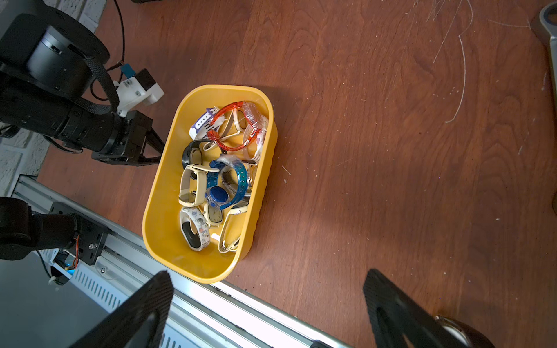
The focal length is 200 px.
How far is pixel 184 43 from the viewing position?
1.373ft

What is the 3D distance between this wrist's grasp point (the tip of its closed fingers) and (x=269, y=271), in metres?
0.200

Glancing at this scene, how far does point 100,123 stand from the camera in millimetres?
268

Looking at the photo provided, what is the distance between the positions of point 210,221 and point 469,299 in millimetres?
315

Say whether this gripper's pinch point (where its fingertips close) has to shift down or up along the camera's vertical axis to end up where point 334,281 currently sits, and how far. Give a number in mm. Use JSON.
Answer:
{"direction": "down", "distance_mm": 81}

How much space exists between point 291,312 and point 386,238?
0.500ft

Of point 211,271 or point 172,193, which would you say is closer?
point 211,271

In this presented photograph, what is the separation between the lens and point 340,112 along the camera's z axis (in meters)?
0.291

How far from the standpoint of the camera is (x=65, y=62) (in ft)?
0.691

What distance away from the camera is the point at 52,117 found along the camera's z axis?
0.744 ft

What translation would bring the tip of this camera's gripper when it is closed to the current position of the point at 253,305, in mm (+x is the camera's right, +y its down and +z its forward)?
(-22, 126, 180)

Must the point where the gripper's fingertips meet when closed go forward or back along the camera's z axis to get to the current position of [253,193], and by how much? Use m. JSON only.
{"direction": "forward", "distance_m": 0.144}

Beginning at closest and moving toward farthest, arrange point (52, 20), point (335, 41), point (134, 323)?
point (134, 323) < point (52, 20) < point (335, 41)

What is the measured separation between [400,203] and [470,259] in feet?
0.275

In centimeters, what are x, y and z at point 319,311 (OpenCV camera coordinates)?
(6.4, 16.7, 24.9)

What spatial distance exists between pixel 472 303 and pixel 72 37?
50.4 centimetres

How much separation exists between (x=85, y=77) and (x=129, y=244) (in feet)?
0.887

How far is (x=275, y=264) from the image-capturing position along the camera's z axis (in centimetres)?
27.6

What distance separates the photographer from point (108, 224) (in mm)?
386

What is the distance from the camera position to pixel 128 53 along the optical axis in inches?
18.42

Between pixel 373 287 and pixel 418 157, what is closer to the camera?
pixel 373 287

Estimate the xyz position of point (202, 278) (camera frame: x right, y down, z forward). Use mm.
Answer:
(-81, 121, 236)

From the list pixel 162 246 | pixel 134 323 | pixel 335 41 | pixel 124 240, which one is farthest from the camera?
pixel 124 240

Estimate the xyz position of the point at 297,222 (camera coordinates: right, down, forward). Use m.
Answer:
(0.040, 0.068, 0.278)

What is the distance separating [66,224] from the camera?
38.5 cm

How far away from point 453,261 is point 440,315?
5.6 cm

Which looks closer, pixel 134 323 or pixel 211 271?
pixel 134 323
